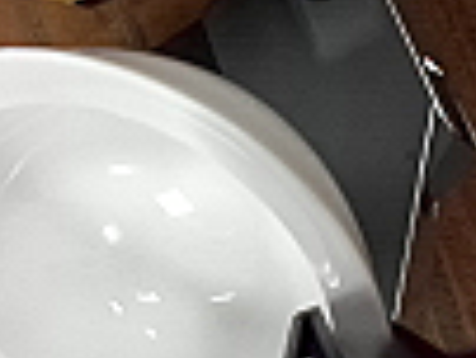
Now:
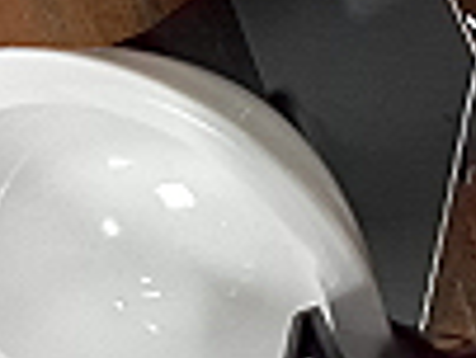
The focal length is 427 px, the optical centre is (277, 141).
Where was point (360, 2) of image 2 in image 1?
[328, 44]
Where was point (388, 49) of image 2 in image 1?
[353, 88]
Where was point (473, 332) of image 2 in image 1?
out of view
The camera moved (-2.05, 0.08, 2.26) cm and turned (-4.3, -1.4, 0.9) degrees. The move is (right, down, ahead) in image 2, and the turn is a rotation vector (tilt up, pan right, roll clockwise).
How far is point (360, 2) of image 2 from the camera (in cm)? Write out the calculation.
Match in image 1: (328, 44)
Lens distortion: small
Without the rotation = (328, 44) rotated by (4.3, 1.4, -0.9) degrees = (338, 8)
Parallax in x = 338 - 360 = -22 px
Pixels from centre = 338 - 277 = 61 px
Depth = (focal length * move right - pixels from centre * move ahead) / parallax = (427 * (-2.05) - 61 * 2.26) / (-22) = (-875.35 - 137.86) / (-22) = -1013.21 / (-22) = 46.1 cm
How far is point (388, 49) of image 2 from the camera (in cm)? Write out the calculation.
Match in image 1: (353, 88)
Lens distortion: small
Without the rotation = (353, 88) rotated by (4.3, 1.4, -0.9) degrees = (364, 53)
Parallax in x = 364 - 388 = -24 px
Pixels from centre = 364 - 277 = 87 px
Depth = (focal length * move right - pixels from centre * move ahead) / parallax = (427 * (-2.05) - 87 * 2.26) / (-24) = (-875.35 - 196.62) / (-24) = -1071.97 / (-24) = 44.7 cm
